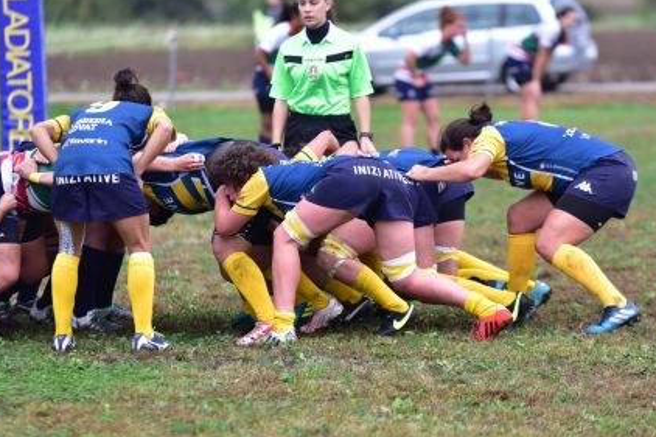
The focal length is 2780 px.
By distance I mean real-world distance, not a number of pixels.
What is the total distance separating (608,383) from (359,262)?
3.13 metres

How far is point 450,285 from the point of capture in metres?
15.3

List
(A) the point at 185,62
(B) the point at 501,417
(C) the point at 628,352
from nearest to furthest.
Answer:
(B) the point at 501,417
(C) the point at 628,352
(A) the point at 185,62

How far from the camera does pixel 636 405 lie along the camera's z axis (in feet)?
40.4

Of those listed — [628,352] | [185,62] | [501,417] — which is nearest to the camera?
[501,417]

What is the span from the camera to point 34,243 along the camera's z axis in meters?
15.6

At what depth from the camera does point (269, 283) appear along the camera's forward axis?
652 inches

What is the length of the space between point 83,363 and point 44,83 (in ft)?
33.4

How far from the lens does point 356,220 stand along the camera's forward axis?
1603cm

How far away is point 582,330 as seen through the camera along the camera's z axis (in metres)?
15.7

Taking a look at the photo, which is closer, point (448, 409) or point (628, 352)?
point (448, 409)

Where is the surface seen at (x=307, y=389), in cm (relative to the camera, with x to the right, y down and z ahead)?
(-9, 77, 1255)

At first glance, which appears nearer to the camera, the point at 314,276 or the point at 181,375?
the point at 181,375

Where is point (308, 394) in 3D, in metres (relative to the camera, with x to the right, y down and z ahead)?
(-0.09, 0.78, 12.40)

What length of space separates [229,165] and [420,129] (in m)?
25.8

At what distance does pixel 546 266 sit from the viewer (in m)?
20.9

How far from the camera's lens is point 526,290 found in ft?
56.5

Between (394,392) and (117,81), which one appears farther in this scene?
(117,81)

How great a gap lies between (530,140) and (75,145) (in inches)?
114

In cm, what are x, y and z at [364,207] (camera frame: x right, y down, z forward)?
(19, -6, 1481)

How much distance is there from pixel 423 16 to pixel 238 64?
12.2m

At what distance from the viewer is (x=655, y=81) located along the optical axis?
57726 millimetres

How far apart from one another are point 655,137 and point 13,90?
650 inches
